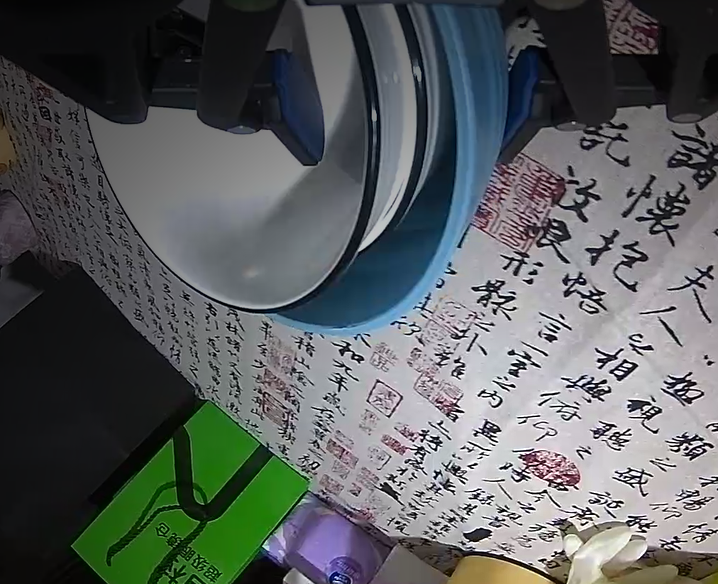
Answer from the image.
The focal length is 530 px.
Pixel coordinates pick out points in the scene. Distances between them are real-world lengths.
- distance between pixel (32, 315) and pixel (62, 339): 5.9 cm
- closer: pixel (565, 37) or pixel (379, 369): pixel (565, 37)
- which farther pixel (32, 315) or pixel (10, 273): pixel (10, 273)
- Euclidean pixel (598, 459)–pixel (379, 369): 16.5 cm
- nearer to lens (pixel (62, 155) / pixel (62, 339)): pixel (62, 155)
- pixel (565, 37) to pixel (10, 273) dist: 159.0 cm
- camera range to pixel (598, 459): 29.2 cm
